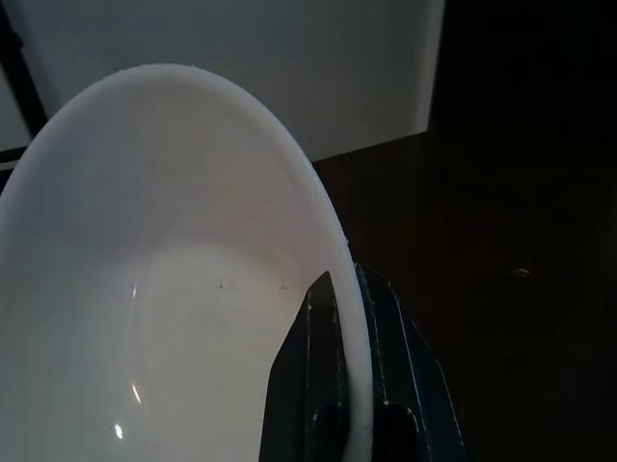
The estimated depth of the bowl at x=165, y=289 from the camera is 13.8 centimeters.
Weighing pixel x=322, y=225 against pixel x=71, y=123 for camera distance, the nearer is pixel x=322, y=225.
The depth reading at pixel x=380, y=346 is 7.0 centimeters.
